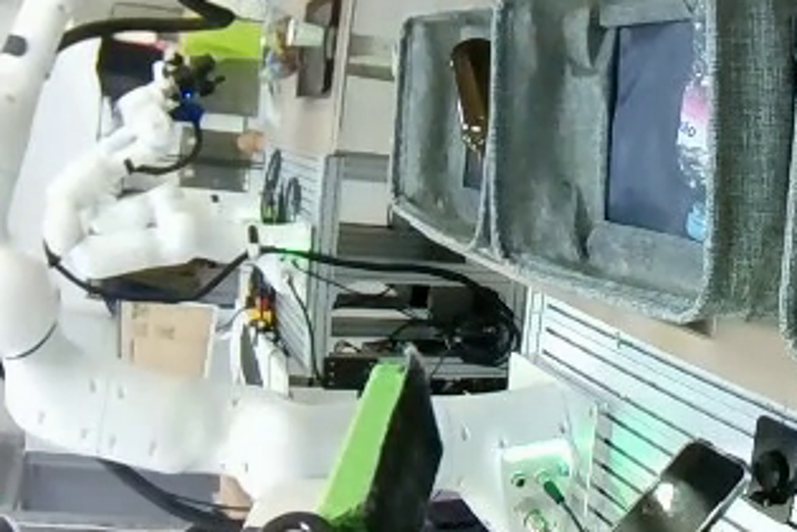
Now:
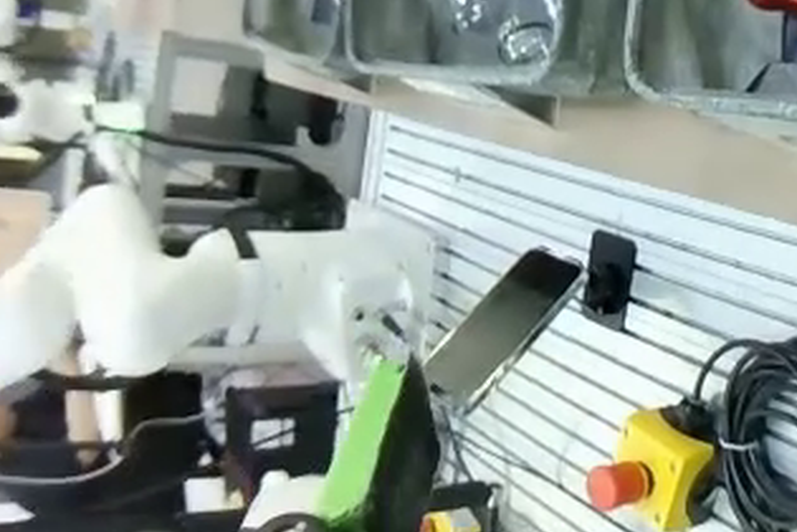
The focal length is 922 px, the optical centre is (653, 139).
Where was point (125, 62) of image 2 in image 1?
[290, 180]
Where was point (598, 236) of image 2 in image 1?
[763, 421]
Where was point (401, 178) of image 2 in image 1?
[561, 336]
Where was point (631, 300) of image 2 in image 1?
out of view
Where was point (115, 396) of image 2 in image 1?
hidden
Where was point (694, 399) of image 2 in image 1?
out of view
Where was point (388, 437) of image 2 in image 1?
on the gripper
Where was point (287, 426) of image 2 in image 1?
out of view
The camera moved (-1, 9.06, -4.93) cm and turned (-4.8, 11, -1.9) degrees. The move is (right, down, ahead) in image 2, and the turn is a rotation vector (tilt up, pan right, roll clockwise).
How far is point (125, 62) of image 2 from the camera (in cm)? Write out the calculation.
Match in image 1: (290, 180)
Lens distortion: too large to triangulate
Depth: about 236.0 cm
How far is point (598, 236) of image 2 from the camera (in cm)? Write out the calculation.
Match in image 1: (763, 421)
Lens distortion: too large to triangulate
Depth: about 83.3 cm
